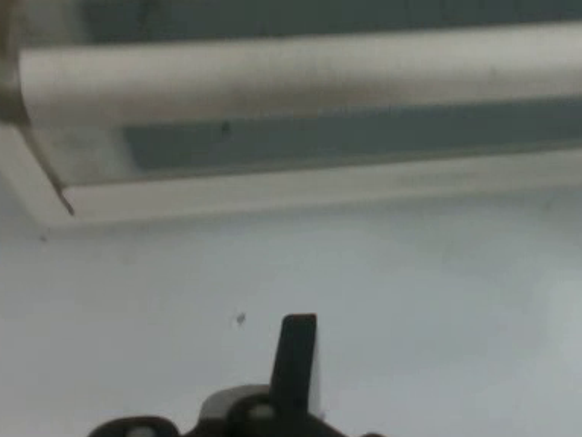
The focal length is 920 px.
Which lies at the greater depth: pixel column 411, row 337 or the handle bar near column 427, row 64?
pixel column 411, row 337

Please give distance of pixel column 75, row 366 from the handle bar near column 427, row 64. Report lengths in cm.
33.0

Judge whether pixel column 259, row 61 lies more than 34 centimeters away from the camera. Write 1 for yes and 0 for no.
0

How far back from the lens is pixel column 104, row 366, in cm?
52.4

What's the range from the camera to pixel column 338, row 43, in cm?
26.2

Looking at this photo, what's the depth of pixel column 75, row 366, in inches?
20.6

